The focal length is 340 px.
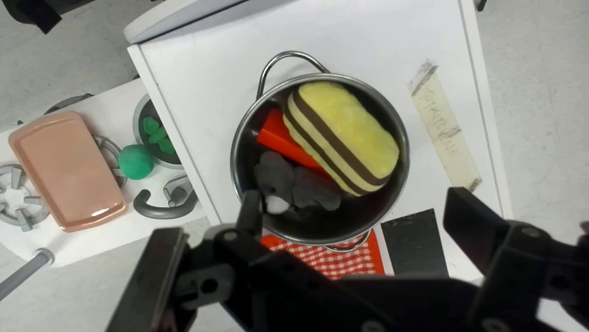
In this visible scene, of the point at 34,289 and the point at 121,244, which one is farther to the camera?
the point at 34,289

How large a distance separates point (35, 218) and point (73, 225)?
3.68 inches

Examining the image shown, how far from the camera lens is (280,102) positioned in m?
0.247

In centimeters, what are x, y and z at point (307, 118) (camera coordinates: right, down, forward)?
(0.9, -3.2, 22.3)

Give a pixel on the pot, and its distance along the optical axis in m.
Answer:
(318, 240), 0.244 m

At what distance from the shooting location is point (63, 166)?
643mm

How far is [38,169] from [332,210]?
64.6 centimetres

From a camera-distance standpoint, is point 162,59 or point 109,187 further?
point 109,187

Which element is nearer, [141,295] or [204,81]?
[141,295]

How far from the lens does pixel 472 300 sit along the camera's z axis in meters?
0.077

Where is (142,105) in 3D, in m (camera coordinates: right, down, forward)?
(-0.285, -0.114, 0.636)

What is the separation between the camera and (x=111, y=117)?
2.107 ft

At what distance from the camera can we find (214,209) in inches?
11.75

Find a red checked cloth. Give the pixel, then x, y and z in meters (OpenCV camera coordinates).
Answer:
(341,261), at (0.043, 0.086, 0.307)

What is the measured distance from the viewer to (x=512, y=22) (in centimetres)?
102.5

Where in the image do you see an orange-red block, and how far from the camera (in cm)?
(290, 145), 25.1 cm

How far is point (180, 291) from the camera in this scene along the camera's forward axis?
0.098 meters

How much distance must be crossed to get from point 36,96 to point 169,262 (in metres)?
1.251

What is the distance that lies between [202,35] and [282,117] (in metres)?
0.089

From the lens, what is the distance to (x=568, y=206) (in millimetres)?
1218

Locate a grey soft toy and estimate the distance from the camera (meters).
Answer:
(296, 181), 0.256 meters
